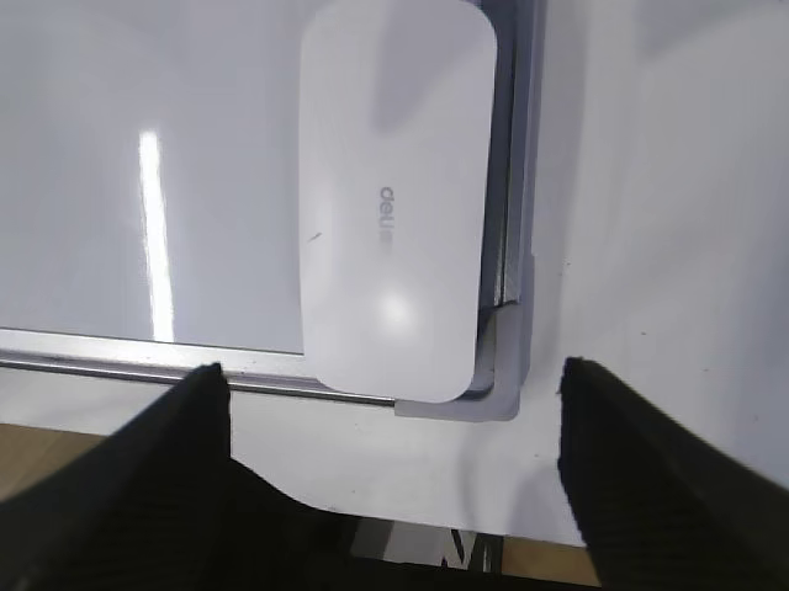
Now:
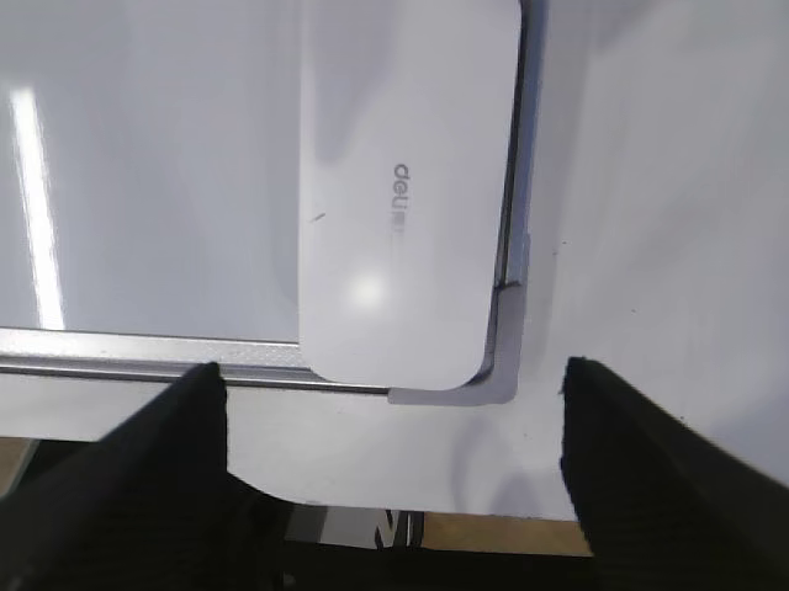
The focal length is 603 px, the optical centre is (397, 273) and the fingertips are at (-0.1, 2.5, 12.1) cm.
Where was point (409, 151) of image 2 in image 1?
[392, 174]
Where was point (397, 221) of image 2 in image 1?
[385, 239]
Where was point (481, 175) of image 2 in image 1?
[459, 194]
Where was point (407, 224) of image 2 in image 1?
[394, 242]
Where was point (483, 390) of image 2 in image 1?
[485, 406]
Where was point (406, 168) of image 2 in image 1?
[391, 190]
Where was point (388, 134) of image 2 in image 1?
[373, 159]
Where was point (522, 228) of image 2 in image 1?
[518, 248]
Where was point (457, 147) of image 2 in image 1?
[436, 169]
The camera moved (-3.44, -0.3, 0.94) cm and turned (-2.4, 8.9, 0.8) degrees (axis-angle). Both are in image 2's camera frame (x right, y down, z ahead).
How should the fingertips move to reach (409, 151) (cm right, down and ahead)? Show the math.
Same point in image 1: (392, 174)
Lens distortion: small
Without the rotation = (392, 174) rotated by (2.4, -8.9, -0.8) degrees = (295, 147)
Disparity in x = 295 - 409 = -114 px
Pixels from centre = 295 - 397 = -102 px
Depth = (focal length · move right - pixels from centre · move ahead) / disparity = (603 · (-3.44) - (-102) · 0.94) / (-114) = (-2074.32 - (-95.88)) / (-114) = -1978.44 / (-114) = 17.4 cm
Right of the camera = (x - centre x) · depth / focal length = (409 - 397) · 17.4 / 603 = 0.3 cm
Down from the camera = (y - centre y) · depth / focal length = (151 - 273) · 17.4 / 603 = -3.5 cm
From the fingertips = (right, down, depth) - fingertips = (0.3, -3.5, 17.4) - (-0.1, 2.5, 12.1) = (0.4, -6.0, 5.3) cm
If I closed now, would that point be between the fingertips? no
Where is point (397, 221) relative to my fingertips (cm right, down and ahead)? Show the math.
Same point in image 1: (385, 239)
Lens distortion: small
Without the rotation = (385, 239) rotated by (2.4, -8.9, -0.8) degrees = (289, 214)
Disparity in x = 289 - 397 = -108 px
Pixels from centre = 289 - 397 = -108 px
Depth = (focal length · move right - pixels from centre · move ahead) / disparity = (603 · (-3.44) - (-108) · 0.94) / (-108) = (-2074.32 - (-101.52)) / (-108) = -1972.8 / (-108) = 18.3 cm
Right of the camera = (x - centre x) · depth / focal length = (397 - 397) · 18.3 / 603 = 0.0 cm
Down from the camera = (y - centre y) · depth / focal length = (221 - 273) · 18.3 / 603 = -1.6 cm
From the fingertips = (right, down, depth) - fingertips = (0.0, -1.6, 18.3) - (-0.1, 2.5, 12.1) = (0.1, -4.1, 6.2) cm
If I closed now, would that point be between the fingertips? no
